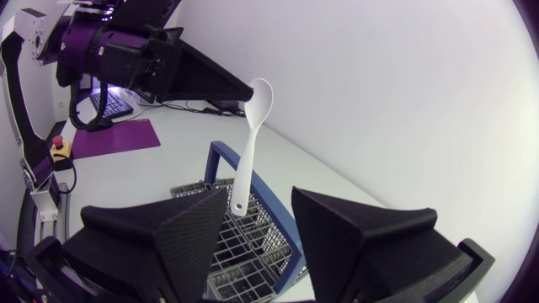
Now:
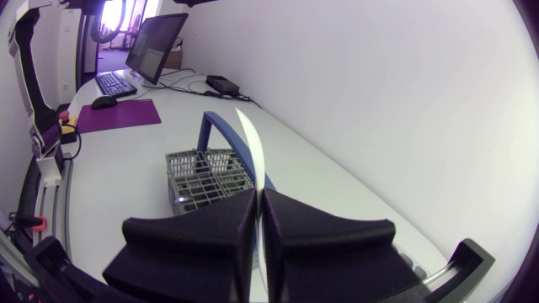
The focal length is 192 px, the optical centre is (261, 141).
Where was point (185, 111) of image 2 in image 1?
[185, 131]
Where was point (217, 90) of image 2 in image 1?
[216, 107]
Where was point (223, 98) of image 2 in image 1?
[223, 114]
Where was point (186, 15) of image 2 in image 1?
[181, 29]
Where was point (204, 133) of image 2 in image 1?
[211, 164]
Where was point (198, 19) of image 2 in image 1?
[192, 33]
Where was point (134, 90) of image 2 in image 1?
[130, 110]
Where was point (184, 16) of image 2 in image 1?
[179, 30]
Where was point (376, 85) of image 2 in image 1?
[382, 95]
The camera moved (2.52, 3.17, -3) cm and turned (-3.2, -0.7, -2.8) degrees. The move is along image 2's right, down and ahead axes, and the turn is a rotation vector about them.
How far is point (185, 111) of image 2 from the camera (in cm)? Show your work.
Match in image 1: (185, 131)
Lens distortion: small
Without the rotation = (185, 131) rotated by (3.2, 0.7, 2.8) degrees = (188, 117)
Disparity in y = 117 - 111 = 6 px, too small to triangulate
Depth by eye ≈ 76.0 cm
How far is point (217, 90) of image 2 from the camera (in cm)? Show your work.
Match in image 1: (216, 107)
Lens distortion: small
Without the rotation = (216, 107) rotated by (3.2, 0.7, 2.8) degrees = (220, 94)
Disparity in y = 94 - 90 = 4 px, too small to triangulate
Depth by eye ≈ 109.6 cm
